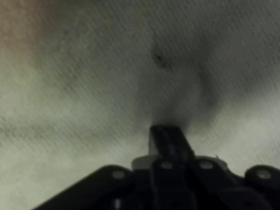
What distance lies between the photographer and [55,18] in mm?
129

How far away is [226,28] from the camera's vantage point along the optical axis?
15.6 centimetres

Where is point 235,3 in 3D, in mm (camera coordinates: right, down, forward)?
(40, -43, 152)

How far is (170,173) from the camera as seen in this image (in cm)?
12.5

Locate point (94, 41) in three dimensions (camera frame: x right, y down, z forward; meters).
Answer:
(-0.019, -0.026, 0.139)

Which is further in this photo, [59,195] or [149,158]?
[149,158]

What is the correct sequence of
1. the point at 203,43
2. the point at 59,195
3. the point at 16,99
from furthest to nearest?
the point at 203,43, the point at 16,99, the point at 59,195

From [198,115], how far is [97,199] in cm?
8.0

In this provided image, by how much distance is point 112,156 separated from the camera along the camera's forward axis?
6.50 inches

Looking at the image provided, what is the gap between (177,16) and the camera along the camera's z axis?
147 mm

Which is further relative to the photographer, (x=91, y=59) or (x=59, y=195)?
(x=91, y=59)

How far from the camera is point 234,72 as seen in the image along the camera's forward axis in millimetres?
167

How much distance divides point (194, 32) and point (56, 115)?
6.9 centimetres

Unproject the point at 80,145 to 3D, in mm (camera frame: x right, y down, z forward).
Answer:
(-27, 18, 154)

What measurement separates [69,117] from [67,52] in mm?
28

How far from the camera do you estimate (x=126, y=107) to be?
155 mm

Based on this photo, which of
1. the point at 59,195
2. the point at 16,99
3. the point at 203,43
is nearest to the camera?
the point at 59,195

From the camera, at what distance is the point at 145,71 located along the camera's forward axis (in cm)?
15.2

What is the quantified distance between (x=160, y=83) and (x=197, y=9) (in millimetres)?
35

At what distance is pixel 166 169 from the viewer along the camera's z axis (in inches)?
5.00

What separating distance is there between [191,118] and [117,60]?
49mm

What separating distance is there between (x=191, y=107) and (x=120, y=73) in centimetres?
4.1

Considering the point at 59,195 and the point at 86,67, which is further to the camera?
the point at 86,67
